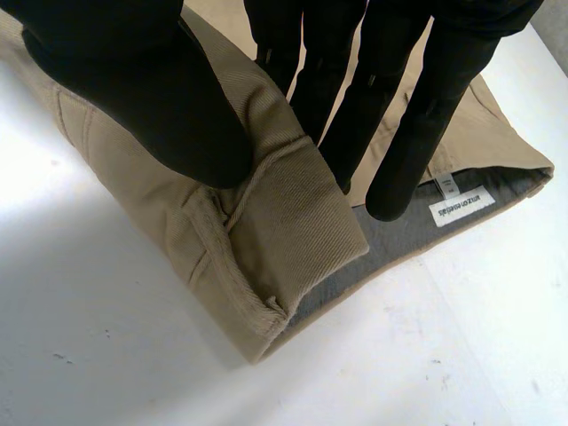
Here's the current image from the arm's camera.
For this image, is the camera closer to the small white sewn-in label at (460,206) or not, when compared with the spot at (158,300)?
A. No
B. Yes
A

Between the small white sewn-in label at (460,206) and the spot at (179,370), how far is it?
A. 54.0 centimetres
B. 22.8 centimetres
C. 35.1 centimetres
B

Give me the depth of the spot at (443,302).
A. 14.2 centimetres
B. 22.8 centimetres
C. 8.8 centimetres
B

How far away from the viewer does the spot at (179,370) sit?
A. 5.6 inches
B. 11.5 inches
A

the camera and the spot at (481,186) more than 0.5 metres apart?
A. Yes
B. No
B

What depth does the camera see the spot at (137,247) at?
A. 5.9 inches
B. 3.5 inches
A

